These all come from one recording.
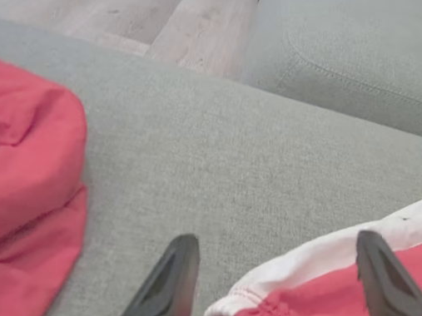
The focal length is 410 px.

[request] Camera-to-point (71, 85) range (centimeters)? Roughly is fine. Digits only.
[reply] 30
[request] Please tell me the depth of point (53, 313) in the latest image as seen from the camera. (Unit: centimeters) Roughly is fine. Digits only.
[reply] 17
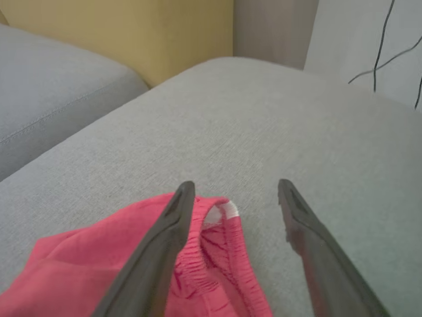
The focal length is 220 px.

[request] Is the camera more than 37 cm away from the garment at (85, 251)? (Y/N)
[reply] N
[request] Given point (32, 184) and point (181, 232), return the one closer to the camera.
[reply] point (181, 232)
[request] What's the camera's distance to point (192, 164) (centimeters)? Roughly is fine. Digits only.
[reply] 26
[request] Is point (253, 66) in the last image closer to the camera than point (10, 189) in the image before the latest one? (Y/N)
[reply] N
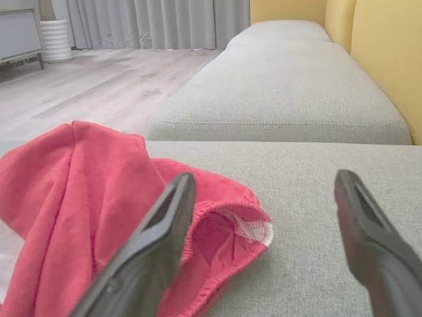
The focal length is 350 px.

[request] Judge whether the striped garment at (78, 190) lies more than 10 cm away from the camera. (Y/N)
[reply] Y
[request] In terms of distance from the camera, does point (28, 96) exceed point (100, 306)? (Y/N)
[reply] Y
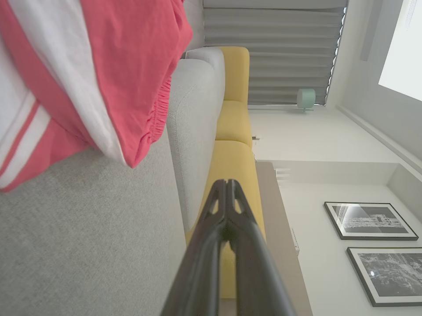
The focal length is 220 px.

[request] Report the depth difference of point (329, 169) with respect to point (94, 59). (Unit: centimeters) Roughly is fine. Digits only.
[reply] 199
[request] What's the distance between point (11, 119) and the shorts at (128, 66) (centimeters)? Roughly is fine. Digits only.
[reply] 7
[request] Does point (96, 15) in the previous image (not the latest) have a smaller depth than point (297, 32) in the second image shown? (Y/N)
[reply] N
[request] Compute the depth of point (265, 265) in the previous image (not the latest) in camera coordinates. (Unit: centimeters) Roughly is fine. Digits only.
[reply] 26
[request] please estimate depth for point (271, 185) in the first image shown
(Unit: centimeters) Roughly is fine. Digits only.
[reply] 25
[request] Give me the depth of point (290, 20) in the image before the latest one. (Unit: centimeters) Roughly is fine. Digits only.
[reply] 258
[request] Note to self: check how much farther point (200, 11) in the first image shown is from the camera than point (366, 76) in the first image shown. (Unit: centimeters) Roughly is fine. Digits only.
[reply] 95
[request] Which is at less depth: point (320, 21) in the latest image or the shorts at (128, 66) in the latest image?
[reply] shorts at (128, 66) in the latest image
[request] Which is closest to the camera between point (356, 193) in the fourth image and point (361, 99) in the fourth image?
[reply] point (356, 193) in the fourth image
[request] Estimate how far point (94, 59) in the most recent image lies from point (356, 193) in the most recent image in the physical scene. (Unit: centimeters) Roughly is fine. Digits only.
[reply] 249
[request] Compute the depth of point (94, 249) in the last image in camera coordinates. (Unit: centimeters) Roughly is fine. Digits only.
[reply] 19
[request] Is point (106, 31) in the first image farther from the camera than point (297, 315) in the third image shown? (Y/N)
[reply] Y
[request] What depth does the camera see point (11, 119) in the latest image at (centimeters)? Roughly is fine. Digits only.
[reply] 11
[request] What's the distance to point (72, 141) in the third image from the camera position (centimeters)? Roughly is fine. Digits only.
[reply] 26
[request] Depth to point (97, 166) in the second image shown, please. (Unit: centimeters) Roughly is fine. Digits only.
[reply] 28
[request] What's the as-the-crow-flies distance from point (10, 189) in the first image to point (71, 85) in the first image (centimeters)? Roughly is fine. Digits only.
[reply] 15
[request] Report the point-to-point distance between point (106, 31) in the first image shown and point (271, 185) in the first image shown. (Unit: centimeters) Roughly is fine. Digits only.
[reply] 108
